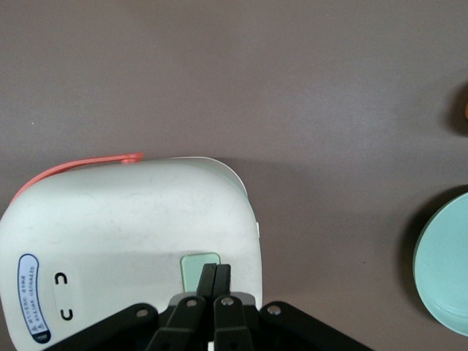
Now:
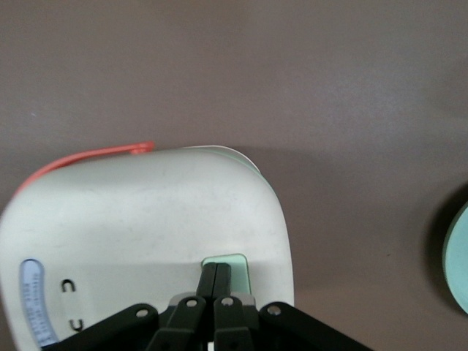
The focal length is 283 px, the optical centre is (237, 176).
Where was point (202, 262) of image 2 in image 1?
[182, 259]
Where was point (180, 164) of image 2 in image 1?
[165, 172]
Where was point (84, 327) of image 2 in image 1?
[75, 318]
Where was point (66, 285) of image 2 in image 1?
[59, 278]
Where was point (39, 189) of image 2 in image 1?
[38, 192]
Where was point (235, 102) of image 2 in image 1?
[222, 116]
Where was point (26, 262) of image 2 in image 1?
[24, 257]
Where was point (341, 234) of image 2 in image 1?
[319, 241]
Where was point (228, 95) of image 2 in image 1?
[216, 110]
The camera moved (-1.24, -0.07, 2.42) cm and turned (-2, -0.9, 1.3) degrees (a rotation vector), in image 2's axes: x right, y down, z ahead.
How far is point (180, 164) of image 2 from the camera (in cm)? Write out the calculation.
In image 1: (165, 172)
Lens distortion: small
Corrected for the turn = (165, 172) rotated by (2, 0.9, -1.3) degrees = (169, 164)
Parallax in x = 169 - 180 = -11 px
Pixels from centre = 169 - 237 = -68 px
Depth = (focal length * move right - pixels from centre * move ahead) / parallax = (283 * (-1.24) - (-68) * 2.42) / (-11) = (-350.92 - (-164.56)) / (-11) = -186.36 / (-11) = 16.9 cm
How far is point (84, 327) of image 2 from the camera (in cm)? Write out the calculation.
In image 1: (75, 318)
Lens distortion: small
Corrected for the turn = (75, 318) rotated by (2, 0.9, -1.3) degrees = (87, 308)
Parallax in y = 308 - 327 = -19 px
Pixels from centre = 308 - 176 = 132 px
Depth = (focal length * move down - pixels from centre * move ahead) / parallax = (283 * (-0.07) - 132 * 2.42) / (-19) = (-19.81 - 319.44) / (-19) = -339.25 / (-19) = 17.9 cm
